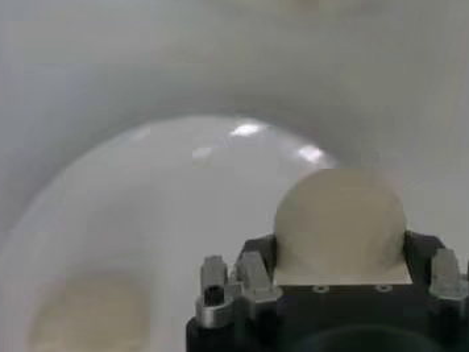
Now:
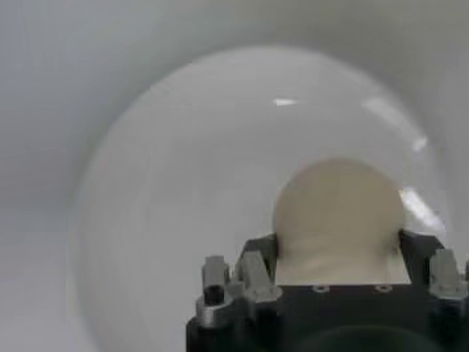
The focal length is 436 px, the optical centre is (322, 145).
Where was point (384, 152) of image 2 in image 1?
hidden
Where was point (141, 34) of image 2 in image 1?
[80, 96]
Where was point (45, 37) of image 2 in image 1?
out of view
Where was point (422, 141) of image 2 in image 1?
hidden
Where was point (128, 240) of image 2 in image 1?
[50, 311]
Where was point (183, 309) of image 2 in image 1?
out of view
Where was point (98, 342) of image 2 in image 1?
out of view
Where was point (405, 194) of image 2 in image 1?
hidden
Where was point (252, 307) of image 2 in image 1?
on the gripper
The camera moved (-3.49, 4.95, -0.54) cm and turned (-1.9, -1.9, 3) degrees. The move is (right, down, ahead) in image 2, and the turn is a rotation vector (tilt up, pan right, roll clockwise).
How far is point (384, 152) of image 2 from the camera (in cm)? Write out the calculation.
Match in image 1: hidden, so can't triangulate
Estimated depth ≈ 39.3 cm
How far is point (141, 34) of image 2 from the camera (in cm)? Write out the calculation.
Match in image 1: (80, 96)
Lens distortion: small
Corrected for the turn = (80, 96) rotated by (1.9, 1.9, -3) degrees = (95, 95)
Disparity in y = 95 − 34 = 61 px
Pixels from centre = 95 − 145 = -50 px
Depth = (focal length × move down − pixels from centre × move ahead) ÷ disparity = (436 × 4.95 − (-50) × (-0.54)) ÷ 61 = (2158.2 − 27) ÷ 61 = 2131.2 ÷ 61 = 34.9 cm
